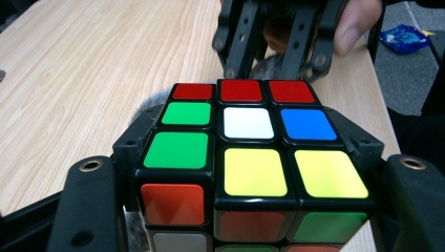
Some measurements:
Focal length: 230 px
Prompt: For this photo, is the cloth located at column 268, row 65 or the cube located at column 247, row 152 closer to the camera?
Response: The cube

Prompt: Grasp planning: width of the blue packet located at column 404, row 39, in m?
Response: 0.181 m

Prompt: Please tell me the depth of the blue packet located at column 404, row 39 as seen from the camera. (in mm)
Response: 1146 mm

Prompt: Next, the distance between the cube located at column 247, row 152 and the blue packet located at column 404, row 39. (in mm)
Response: 1480 mm

